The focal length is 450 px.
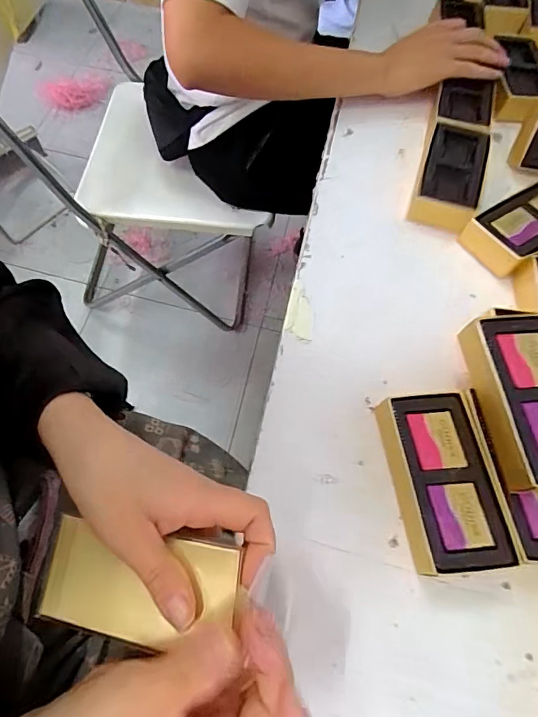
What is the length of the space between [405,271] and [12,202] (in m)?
1.40

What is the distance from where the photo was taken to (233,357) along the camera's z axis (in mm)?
1223

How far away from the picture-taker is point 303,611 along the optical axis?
313mm

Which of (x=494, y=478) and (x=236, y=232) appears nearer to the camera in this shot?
(x=494, y=478)

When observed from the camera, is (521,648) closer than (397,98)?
Yes

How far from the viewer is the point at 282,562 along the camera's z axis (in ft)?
1.05

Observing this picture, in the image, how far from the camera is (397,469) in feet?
1.10

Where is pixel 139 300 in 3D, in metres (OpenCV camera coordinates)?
(-0.376, -0.171, 1.232)

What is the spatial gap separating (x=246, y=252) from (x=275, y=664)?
3.965ft

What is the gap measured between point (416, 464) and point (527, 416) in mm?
76

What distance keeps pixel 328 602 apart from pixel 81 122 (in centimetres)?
173.3

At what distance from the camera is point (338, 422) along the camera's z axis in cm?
36.7

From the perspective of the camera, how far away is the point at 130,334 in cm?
124.5

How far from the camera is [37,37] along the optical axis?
165.0cm

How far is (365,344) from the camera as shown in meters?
0.40

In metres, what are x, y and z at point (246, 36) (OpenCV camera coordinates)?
(-0.026, -0.329, 0.433)

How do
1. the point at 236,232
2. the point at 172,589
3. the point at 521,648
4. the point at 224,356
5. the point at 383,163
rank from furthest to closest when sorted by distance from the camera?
the point at 224,356 → the point at 236,232 → the point at 383,163 → the point at 521,648 → the point at 172,589

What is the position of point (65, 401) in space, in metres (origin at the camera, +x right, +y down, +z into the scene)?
(-0.129, 0.026, 0.269)

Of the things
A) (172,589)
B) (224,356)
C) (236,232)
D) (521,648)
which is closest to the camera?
(172,589)

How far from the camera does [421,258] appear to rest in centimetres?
44.0

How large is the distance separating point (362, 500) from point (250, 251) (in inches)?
42.67

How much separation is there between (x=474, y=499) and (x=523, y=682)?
107 millimetres
